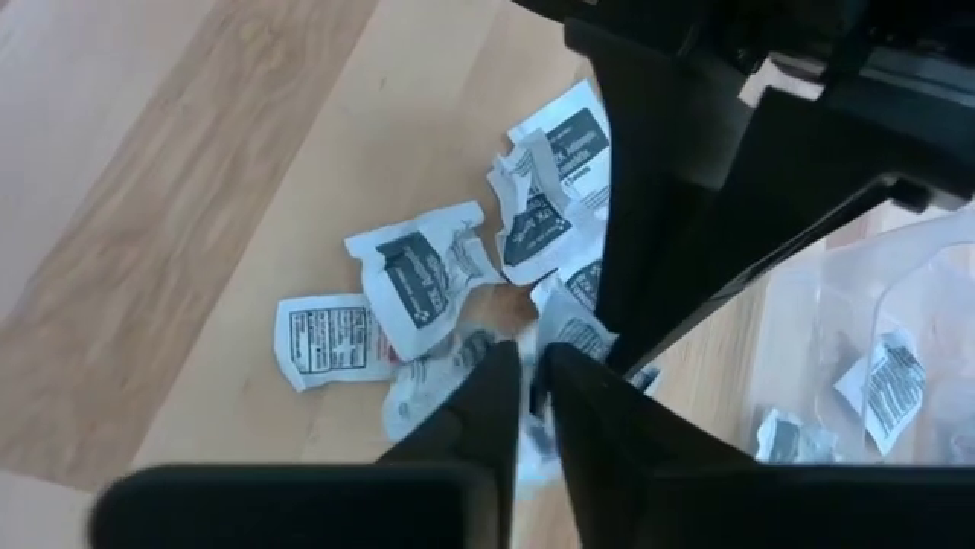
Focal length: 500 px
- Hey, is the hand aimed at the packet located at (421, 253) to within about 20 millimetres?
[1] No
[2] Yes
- 1
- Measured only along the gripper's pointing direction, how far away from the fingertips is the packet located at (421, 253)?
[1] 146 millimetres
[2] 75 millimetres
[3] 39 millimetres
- 2
